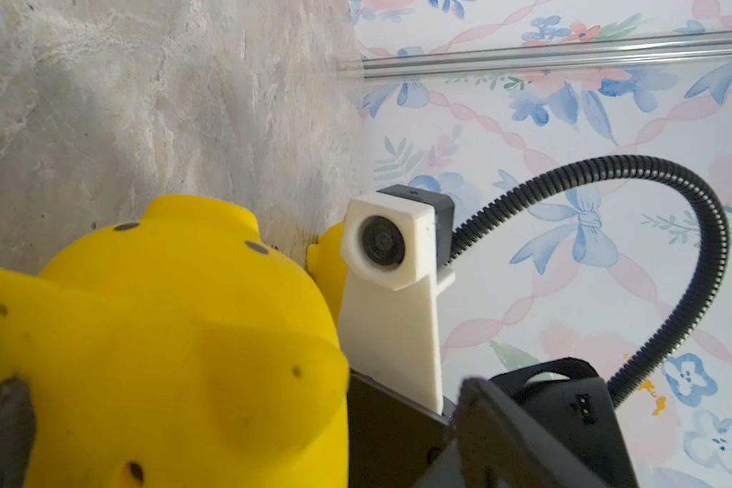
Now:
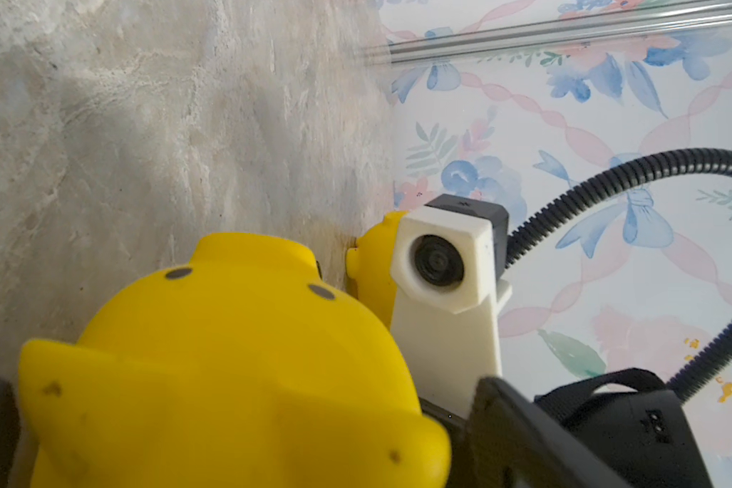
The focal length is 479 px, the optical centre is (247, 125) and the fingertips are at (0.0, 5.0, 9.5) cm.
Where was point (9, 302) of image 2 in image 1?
out of view
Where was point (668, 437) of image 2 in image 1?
[593, 418]
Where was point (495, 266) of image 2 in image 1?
[436, 250]
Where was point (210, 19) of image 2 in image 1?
out of view
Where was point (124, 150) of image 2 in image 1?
[92, 99]
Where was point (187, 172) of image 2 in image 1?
[152, 133]
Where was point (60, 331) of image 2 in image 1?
[19, 251]
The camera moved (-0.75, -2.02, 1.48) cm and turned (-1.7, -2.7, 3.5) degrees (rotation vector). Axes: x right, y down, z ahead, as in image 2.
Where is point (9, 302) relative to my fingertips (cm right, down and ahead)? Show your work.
Match in image 1: out of view, so can't triangulate
Depth: about 12.5 cm
Right of the camera: about -6.2 cm
Down from the camera: about 4.3 cm
From the fingertips = (right, down, depth) - fingertips = (-6.2, 4.3, 12.5) - (0.0, 5.0, 9.5) = (-6.2, -0.7, 3.0) cm
Would closing now pinch that exact spot? no
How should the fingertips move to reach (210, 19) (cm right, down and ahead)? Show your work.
Match in image 1: out of view, so can't triangulate
Depth: about 24.0 cm
Right of the camera: about -1.8 cm
Down from the camera: about -5.0 cm
From the fingertips = (right, down, depth) - fingertips = (-1.8, -5.0, 24.0) - (0.0, 5.0, 9.5) = (-1.8, -10.0, 14.5) cm
Would closing now pinch that exact spot? no
